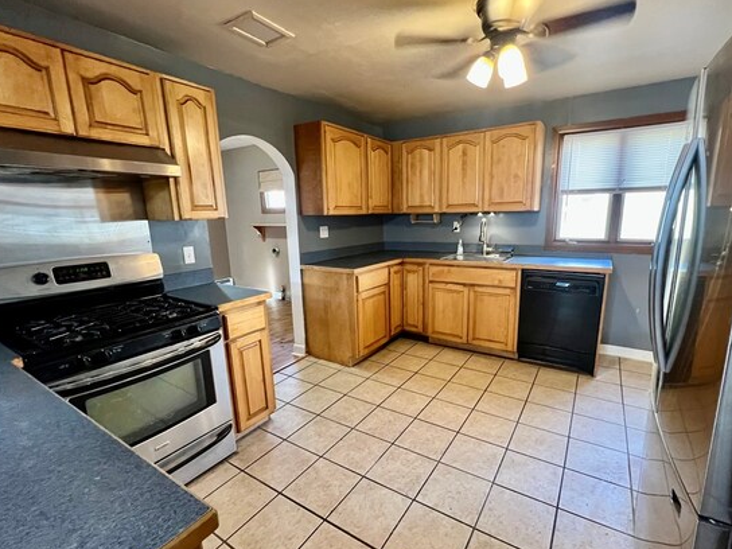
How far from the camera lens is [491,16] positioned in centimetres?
177

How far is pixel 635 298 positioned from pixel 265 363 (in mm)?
3176

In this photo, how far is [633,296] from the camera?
10.1 ft

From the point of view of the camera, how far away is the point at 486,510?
1646 mm

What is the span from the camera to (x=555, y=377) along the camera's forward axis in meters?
2.89

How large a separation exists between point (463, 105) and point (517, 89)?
605 millimetres

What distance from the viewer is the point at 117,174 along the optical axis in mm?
1895

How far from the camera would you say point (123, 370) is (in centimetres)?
158

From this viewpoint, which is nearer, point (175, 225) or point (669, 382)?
point (669, 382)

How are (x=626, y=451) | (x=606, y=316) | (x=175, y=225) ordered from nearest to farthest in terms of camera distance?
1. (x=626, y=451)
2. (x=175, y=225)
3. (x=606, y=316)

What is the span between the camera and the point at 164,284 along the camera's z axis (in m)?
2.37

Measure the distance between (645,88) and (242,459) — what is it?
4.08 m

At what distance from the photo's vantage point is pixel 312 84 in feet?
9.59

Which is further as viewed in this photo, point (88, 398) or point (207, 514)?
point (88, 398)

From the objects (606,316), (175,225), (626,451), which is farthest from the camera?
(606,316)

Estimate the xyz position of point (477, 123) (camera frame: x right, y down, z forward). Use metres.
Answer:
(1.17, -1.56, 3.71)

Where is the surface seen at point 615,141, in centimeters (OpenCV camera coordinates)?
(222, -117, 307)

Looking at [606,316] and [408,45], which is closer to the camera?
[408,45]

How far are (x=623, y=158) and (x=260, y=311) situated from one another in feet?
10.7

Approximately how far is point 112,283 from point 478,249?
10.4ft

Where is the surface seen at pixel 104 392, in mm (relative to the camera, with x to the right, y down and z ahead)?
(-1068, 488, 1548)

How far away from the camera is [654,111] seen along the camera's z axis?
286 cm

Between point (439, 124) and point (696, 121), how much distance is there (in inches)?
116
